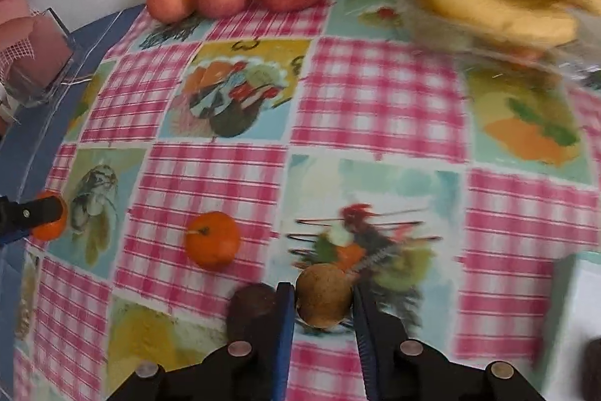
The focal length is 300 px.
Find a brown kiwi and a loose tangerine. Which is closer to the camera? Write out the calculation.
Brown kiwi: at (324, 294), depth ~ 11.7 cm
Loose tangerine: at (212, 240), depth ~ 16.9 cm
Comparison: 11.7 < 16.9
Answer: brown kiwi
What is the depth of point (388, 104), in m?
0.209
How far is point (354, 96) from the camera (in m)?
0.214
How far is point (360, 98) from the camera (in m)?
0.213
